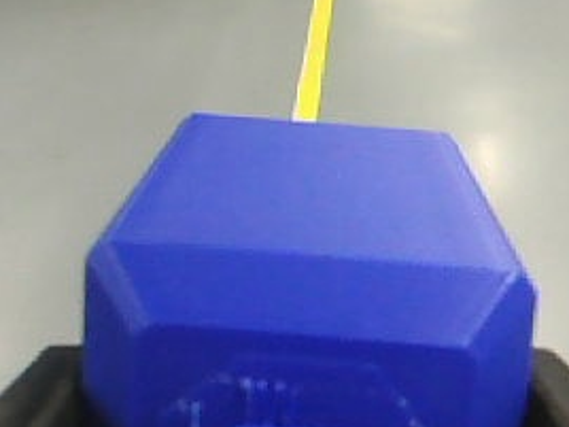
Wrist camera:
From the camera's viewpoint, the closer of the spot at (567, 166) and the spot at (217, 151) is the spot at (217, 151).
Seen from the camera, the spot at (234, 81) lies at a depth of 2604 millimetres.
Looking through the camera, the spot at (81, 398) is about 107 millimetres away.
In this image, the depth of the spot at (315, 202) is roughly 125 millimetres.
